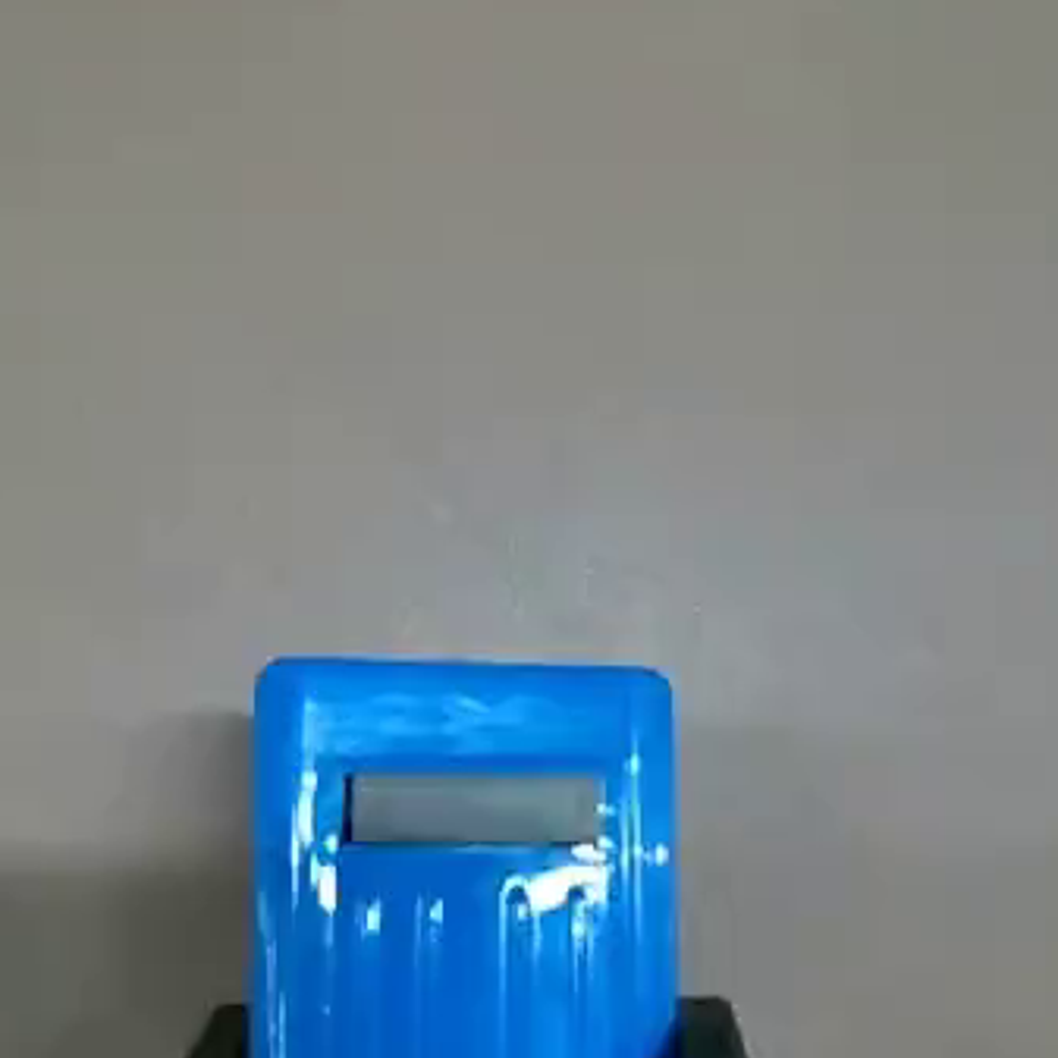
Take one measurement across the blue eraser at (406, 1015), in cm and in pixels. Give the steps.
Real size ~ 4.7 cm
Edges: (251, 1012), (668, 1022)
Apparent size = sqrt((668 - 251)**2 + (1022 - 1012)**2) = 417 px
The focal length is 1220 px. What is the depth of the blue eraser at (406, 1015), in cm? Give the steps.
Distance = focal length * real size / apparent size = 1220 * 4.7 / 417 = 13.8 cm
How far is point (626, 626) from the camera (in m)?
0.202
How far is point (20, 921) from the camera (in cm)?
18.0
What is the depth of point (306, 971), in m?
0.134
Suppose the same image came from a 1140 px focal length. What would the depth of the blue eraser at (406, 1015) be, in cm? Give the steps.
Distance = focal length * real size / apparent size = 1140 * 4.7 / 417 = 12.8 cm
